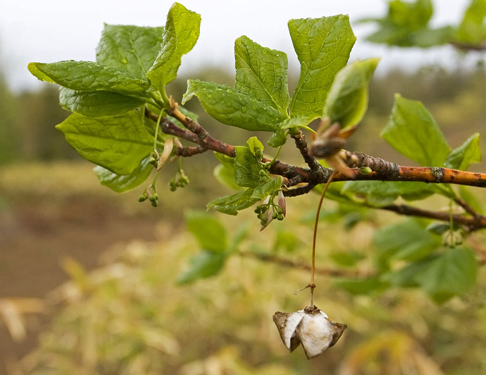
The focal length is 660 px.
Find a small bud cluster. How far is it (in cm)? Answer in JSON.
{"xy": [269, 213], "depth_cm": 17.6}
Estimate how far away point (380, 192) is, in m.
0.218
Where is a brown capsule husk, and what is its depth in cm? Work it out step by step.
Pixel: (308, 330)
Edges: (275, 323), (340, 336)
Size in the image = sqrt((340 - 275)^2 + (336 - 323)^2) = 66 px
Actual size ≈ 1.6 cm
Distance from the camera = focal length * actual size / size in the image = 660 * 1.6 / 66 = 16.0 cm
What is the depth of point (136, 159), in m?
0.203
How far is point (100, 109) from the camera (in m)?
0.179
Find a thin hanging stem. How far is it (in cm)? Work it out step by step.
Pixel: (315, 237)
Edges: (311, 306), (332, 171)
Size in the image = sqrt((332 - 311)^2 + (306 - 171)^2) = 137 px
Actual size ≈ 3.7 cm
Distance from the camera = focal length * actual size / size in the image = 660 * 3.7 / 137 = 17.8 cm
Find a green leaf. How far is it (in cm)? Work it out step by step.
Pixel: (89, 77)
Edges: (27, 66), (147, 87)
Size in the image = sqrt((147 - 27)^2 + (87 - 66)^2) = 122 px
Actual size ≈ 3.1 cm
Distance from the camera = focal length * actual size / size in the image = 660 * 3.1 / 122 = 16.8 cm
